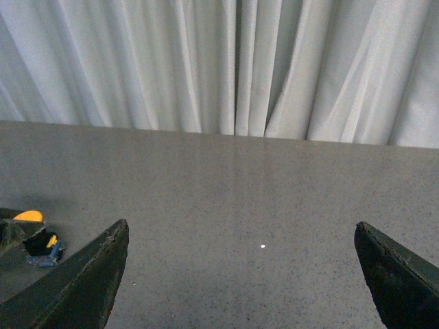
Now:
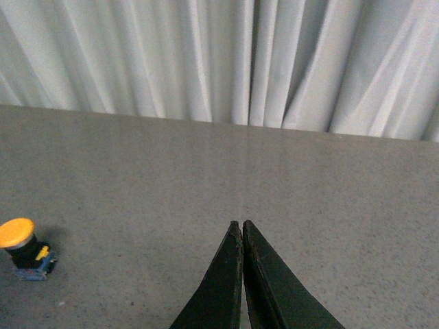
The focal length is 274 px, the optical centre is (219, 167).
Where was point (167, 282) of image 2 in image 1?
[163, 265]
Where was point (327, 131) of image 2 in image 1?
[305, 139]
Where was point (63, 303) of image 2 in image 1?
hidden
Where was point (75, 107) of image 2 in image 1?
[75, 122]
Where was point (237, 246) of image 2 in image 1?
on the gripper
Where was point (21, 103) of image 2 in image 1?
[25, 119]
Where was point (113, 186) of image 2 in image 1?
[113, 189]
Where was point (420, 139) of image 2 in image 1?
[385, 144]
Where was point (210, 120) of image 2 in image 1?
[200, 131]
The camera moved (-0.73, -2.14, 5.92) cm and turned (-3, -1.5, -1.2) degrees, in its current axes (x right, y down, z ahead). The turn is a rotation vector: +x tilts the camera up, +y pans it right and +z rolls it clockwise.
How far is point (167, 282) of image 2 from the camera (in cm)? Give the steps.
In image 1: (163, 265)
Lens distortion: small
With the camera's turn undone = (163, 265) rotated by (3, 1.5, 1.2) degrees = (169, 248)
Shift in y = 248 - 282 = -34 px
Pixels from centre = 248 - 167 = 81 px
Depth = (focal length * move down - pixels from centre * move ahead) / shift = (274 * (-2.14) - 81 * 5.92) / (-34) = (-586.36 - 479.52) / (-34) = -1065.88 / (-34) = 31.3 cm
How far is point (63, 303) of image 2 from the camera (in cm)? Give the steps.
In image 1: hidden, so can't triangulate
Depth by eye ≈ 28.9 cm
